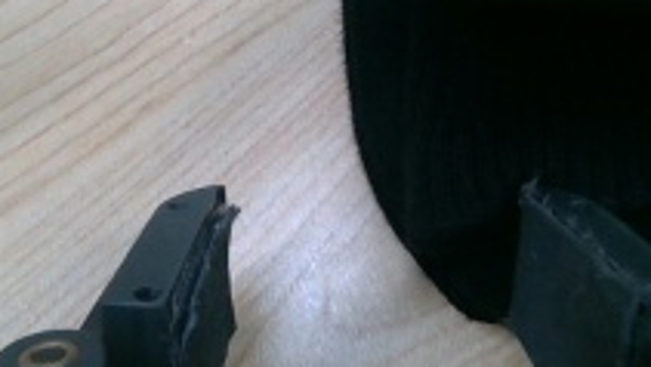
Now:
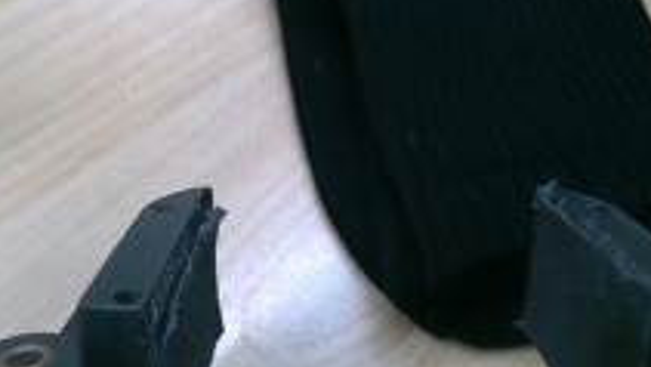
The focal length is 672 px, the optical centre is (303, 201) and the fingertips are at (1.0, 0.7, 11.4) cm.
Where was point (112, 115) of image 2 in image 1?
[167, 63]
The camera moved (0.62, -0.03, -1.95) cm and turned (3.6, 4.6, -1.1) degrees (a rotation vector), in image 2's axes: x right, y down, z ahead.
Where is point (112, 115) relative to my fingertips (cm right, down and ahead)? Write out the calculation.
Match in image 1: (167, 63)
Lens distortion: small
Corrected for the turn = (167, 63) rotated by (-3.6, -4.6, 1.1) degrees = (114, 101)
Disparity in y = 101 - 115 = -14 px
Pixels from centre = 101 - 201 = -100 px
Depth = (focal length * move down - pixels from centre * move ahead) / disparity = (672 * (-0.03) - (-100) * (-1.95)) / (-14) = (-20.16 - 195) / (-14) = -215.16 / (-14) = 15.4 cm
Right of the camera = (x - centre x) * depth / focal length = (112 - 303) * 15.4 / 672 = -4.4 cm
Down from the camera = (y - centre y) * depth / focal length = (115 - 201) * 15.4 / 672 = -2.0 cm
From the fingertips = (right, down, depth) - fingertips = (-4.4, -2.0, 15.4) - (1.0, 0.7, 11.4) = (-5.4, -2.7, 4.0) cm
If I closed now, would that point be between the fingertips? no
